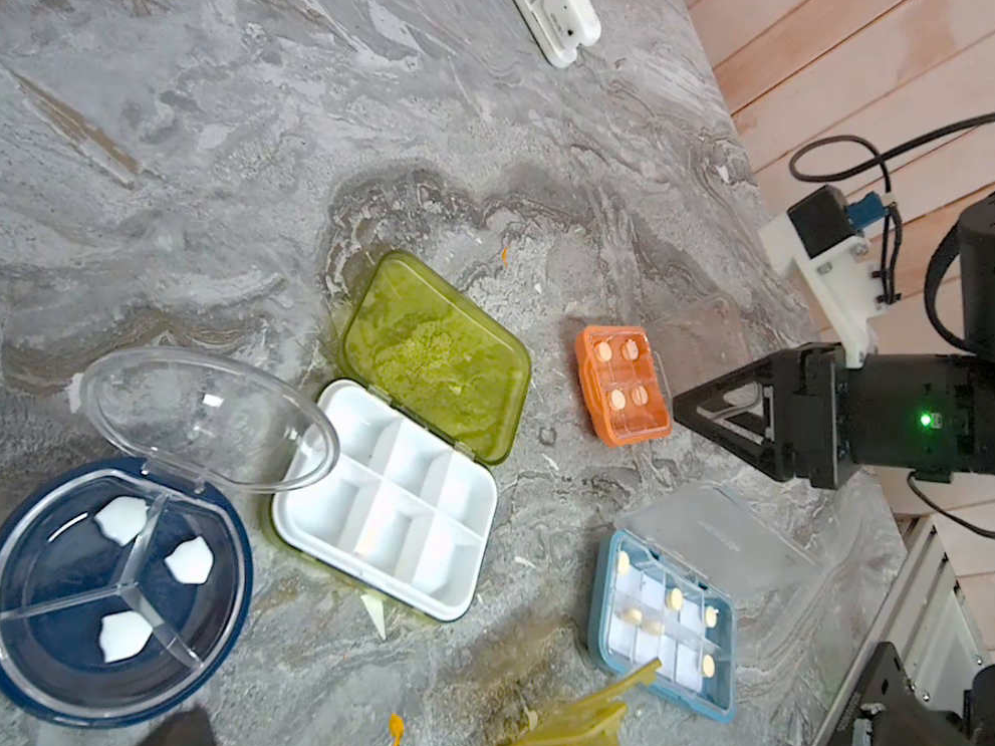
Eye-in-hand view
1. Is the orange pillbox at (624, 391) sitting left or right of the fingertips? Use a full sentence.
Measured against the claw, the orange pillbox at (624, 391) lies right.
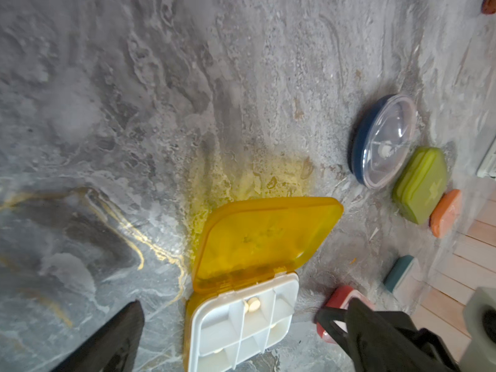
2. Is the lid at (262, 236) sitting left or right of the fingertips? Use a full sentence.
Measured against the claw, the lid at (262, 236) lies right.
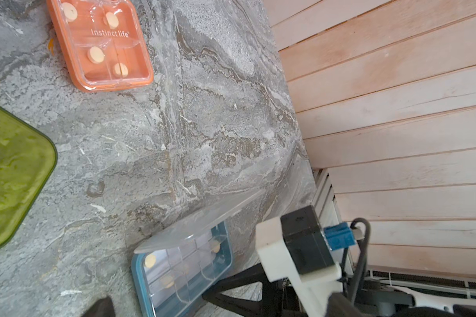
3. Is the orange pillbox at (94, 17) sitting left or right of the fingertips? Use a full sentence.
Measured against the claw, the orange pillbox at (94, 17) lies left.
